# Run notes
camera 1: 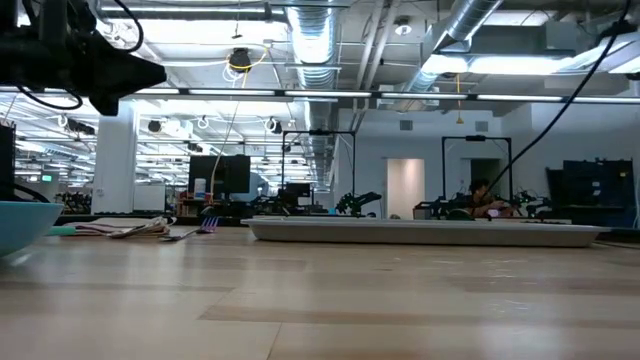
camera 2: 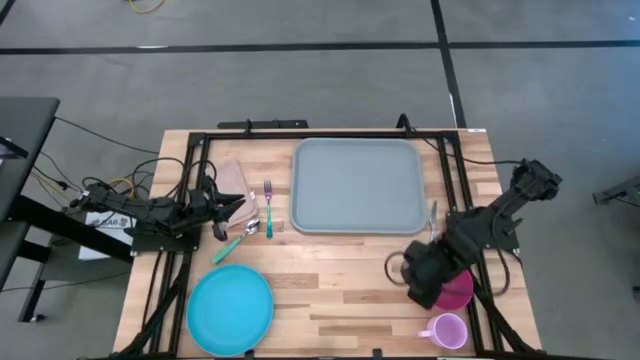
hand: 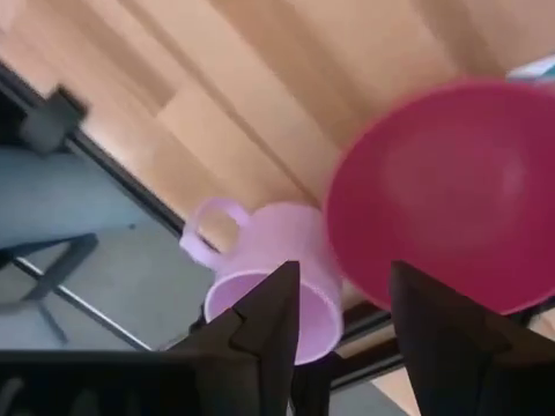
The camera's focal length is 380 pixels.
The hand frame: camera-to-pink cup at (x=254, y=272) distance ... 22 cm
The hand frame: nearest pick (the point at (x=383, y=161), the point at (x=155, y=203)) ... The point at (x=383, y=161)
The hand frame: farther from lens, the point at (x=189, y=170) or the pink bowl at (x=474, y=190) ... The point at (x=189, y=170)
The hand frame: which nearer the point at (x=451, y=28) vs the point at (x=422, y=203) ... The point at (x=451, y=28)
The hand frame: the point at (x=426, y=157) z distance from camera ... 24 cm
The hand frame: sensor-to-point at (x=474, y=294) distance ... 23 cm
